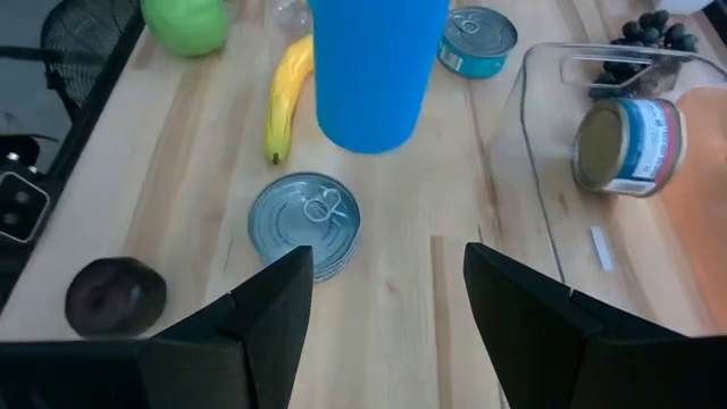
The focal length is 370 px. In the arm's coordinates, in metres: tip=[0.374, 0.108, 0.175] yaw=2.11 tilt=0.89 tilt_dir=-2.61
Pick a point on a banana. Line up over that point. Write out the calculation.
Banana: pixel (297, 63)
Where the gripper would land: (374, 356)
Error right in the image ≈ -0.074 m
Error up in the image ≈ 0.261 m
Image right, in the arm's axes = (cos(yaw), sin(yaw)) = (cos(2.11), sin(2.11)) = (-0.513, 0.858)
Image up, in the arm's axes = (-sin(yaw), cos(yaw)) = (-0.858, -0.513)
Move = error right × image right + error up × image up = -0.074 × (-0.513, 0.858) + 0.261 × (-0.858, -0.513) = (-0.186, -0.197) m
New position = tip + move = (0.374, 0.108) + (-0.186, -0.197) = (0.188, -0.089) m
Length of the move = √((-0.186)² + (-0.197)²) = 0.271 m
Already lined up (within 0.02 m)? 0.271 ≥ 0.02, so no
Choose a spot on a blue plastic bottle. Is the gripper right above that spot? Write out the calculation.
Blue plastic bottle: pixel (377, 35)
Where the gripper would land: (374, 356)
Error right in the image ≈ -0.003 m
Error up in the image ≈ 0.115 m
Image right, in the arm's axes = (cos(yaw), sin(yaw)) = (cos(2.11), sin(2.11)) = (-0.513, 0.858)
Image up, in the arm's axes = (-sin(yaw), cos(yaw)) = (-0.858, -0.513)
Move = error right × image right + error up × image up = -0.003 × (-0.513, 0.858) + 0.115 × (-0.858, -0.513) = (-0.097, -0.062) m
New position = tip + move = (0.374, 0.108) + (-0.097, -0.062) = (0.277, 0.046) m
Length of the move = √((-0.097)² + (-0.062)²) = 0.115 m
Lined up (within 0.02 m)? 0.115 ≥ 0.02, so no
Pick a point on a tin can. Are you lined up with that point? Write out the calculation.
Tin can: pixel (629, 147)
Where the gripper would land: (374, 356)
Error right in the image ≈ 0.198 m
Error up in the image ≈ 0.142 m
Image right, in the arm's axes = (cos(yaw), sin(yaw)) = (cos(2.11), sin(2.11)) = (-0.513, 0.858)
Image up, in the arm's axes = (-sin(yaw), cos(yaw)) = (-0.858, -0.513)
Move = error right × image right + error up × image up = 0.198 × (-0.513, 0.858) + 0.142 × (-0.858, -0.513) = (-0.223, 0.097) m
New position = tip + move = (0.374, 0.108) + (-0.223, 0.097) = (0.151, 0.205) m
Length of the move = √((-0.223)² + 0.097²) = 0.243 m
Lined up (within 0.02 m)? 0.243 ≥ 0.02, so no
